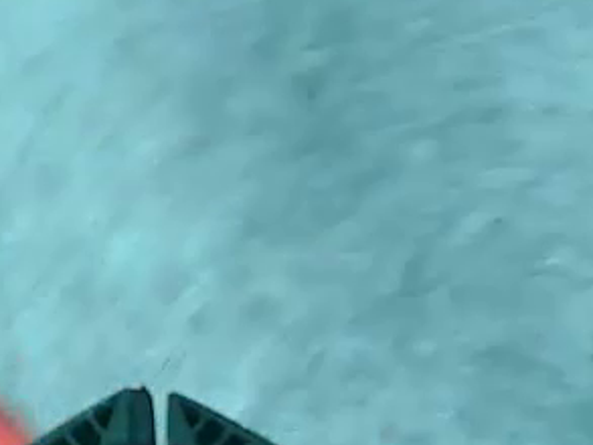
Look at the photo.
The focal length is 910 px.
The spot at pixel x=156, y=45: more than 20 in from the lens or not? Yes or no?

No.

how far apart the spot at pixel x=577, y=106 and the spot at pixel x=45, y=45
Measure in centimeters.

Approximately 18 cm.

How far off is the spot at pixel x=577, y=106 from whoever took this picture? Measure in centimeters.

The depth is 29 cm.

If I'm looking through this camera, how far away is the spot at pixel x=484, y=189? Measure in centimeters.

Depth: 29 cm.

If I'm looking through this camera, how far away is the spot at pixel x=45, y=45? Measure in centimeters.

Somewhere near 33 cm.

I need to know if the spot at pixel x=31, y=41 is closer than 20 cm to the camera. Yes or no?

No.

